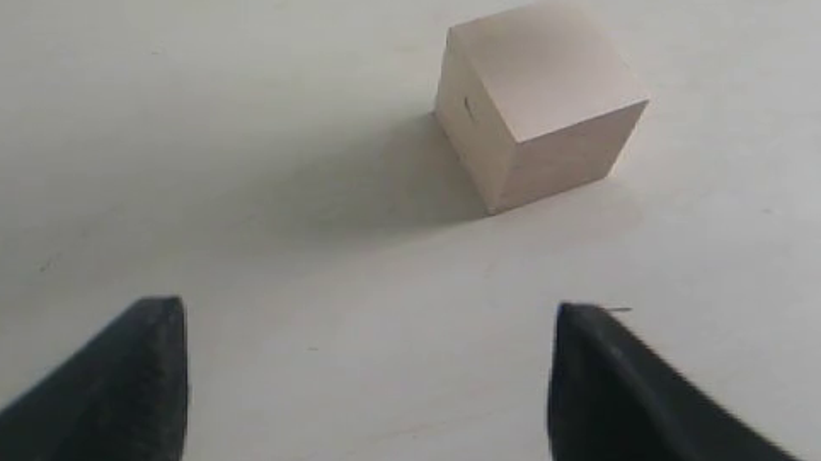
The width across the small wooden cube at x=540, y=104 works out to 11 cm.
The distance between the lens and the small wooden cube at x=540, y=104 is 43 cm.
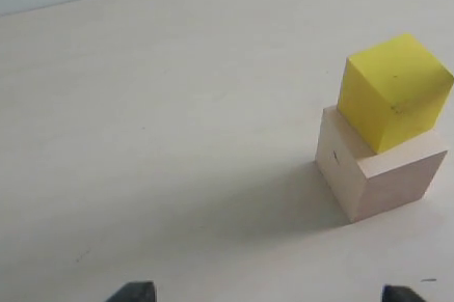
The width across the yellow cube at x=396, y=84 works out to 8 cm.
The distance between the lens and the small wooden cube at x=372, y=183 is 42 cm.
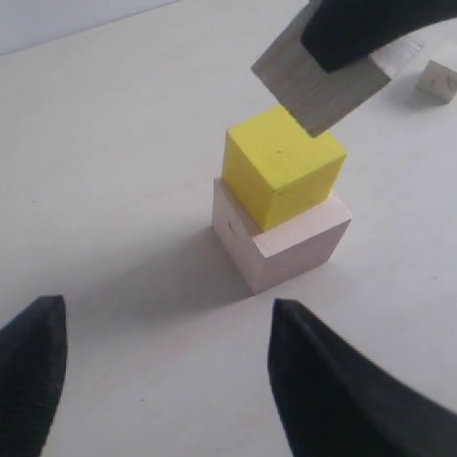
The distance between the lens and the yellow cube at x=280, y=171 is 32 cm.
